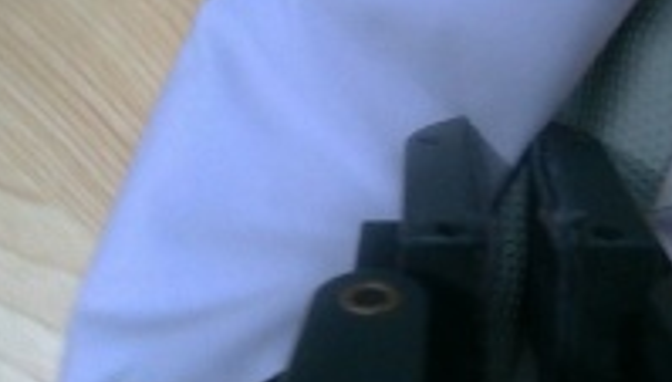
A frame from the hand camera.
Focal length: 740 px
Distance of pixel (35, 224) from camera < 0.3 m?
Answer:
Yes.
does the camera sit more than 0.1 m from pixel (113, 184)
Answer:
Yes.
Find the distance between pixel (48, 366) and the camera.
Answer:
0.138 m.
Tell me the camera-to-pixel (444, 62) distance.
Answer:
0.100 m.
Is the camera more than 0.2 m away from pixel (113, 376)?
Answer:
No.
